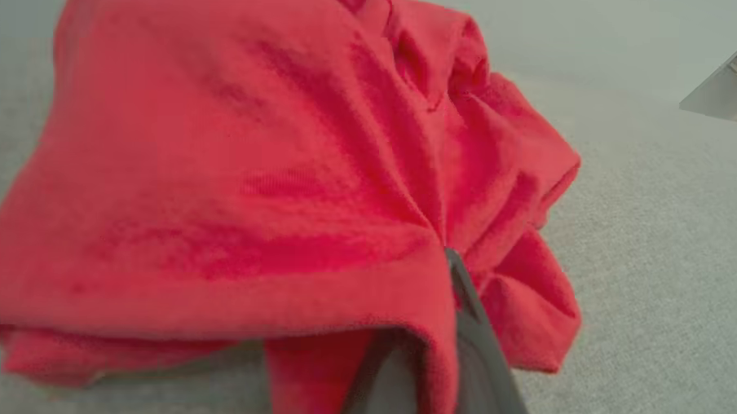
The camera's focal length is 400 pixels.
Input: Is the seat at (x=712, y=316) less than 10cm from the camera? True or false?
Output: false
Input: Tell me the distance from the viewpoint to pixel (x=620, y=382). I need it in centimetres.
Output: 14.6
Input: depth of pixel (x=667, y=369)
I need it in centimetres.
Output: 15.9
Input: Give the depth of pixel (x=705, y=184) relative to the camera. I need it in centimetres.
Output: 31.3
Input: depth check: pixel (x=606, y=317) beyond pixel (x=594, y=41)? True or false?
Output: false
